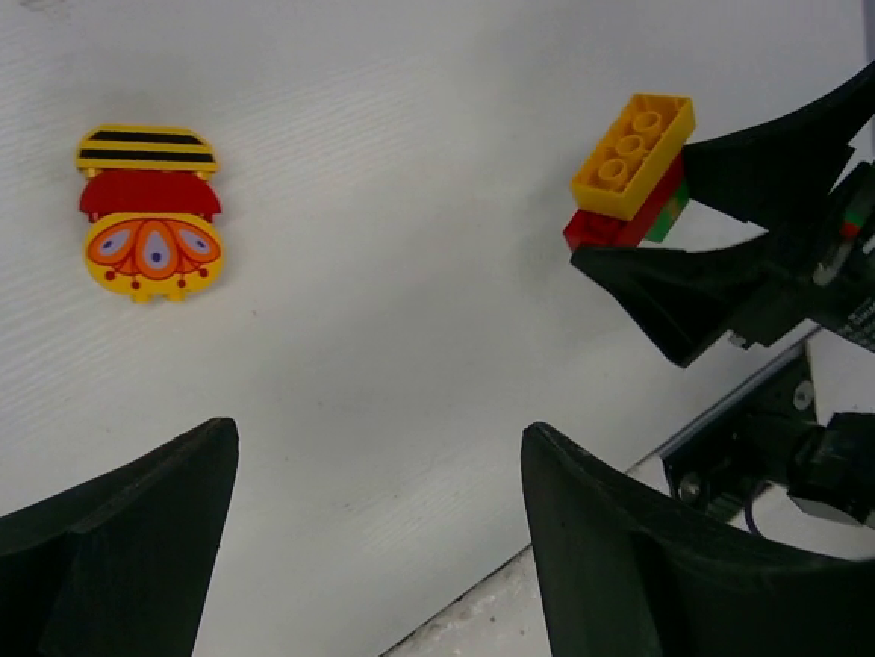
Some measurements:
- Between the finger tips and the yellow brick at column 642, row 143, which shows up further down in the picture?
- The finger tips are further down in the picture.
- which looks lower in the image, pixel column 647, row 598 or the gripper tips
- In the image, pixel column 647, row 598 appears lower than the gripper tips.
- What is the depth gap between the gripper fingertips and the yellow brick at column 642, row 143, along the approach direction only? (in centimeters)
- 19.2cm or so.
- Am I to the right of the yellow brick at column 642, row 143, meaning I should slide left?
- No
